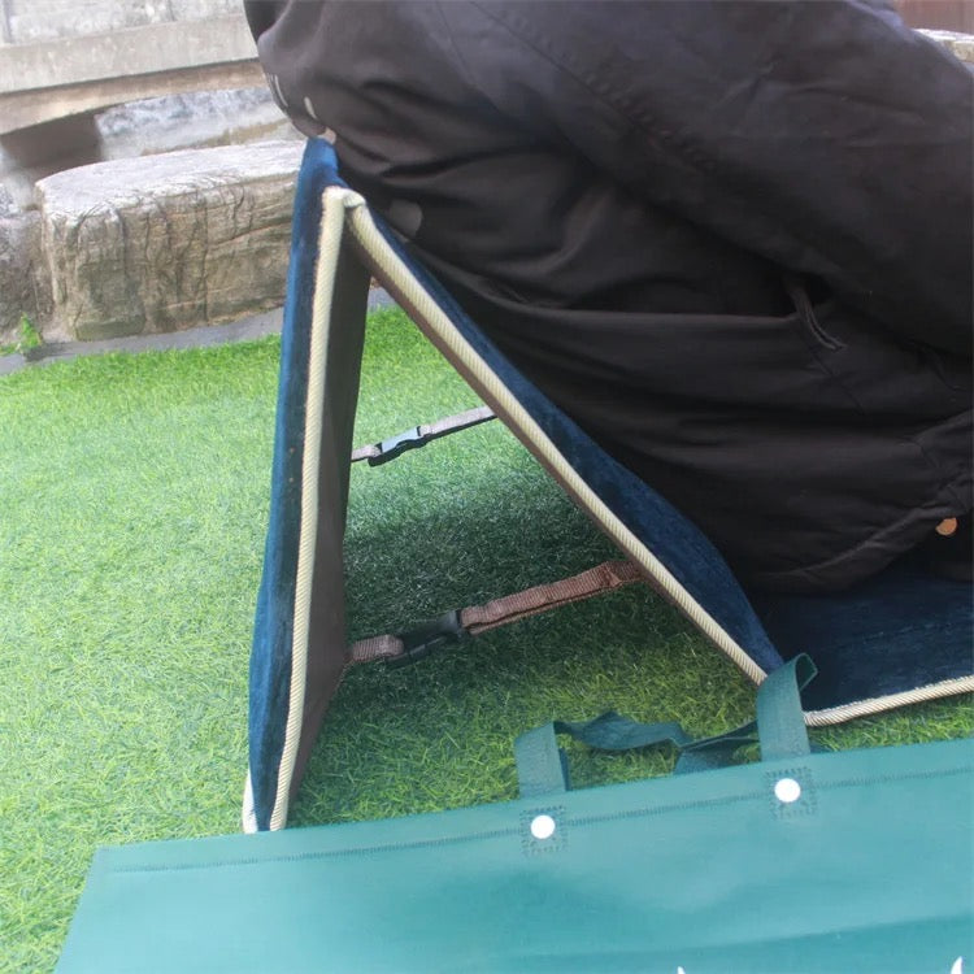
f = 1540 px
The physical length of the beige piping trim at <312, 483> comes to roughly 376 mm.
The beige piping trim at <312, 483> is approximately 10 mm in width.
To fit around the green carrying handle, the fingers should spread 29 mm.
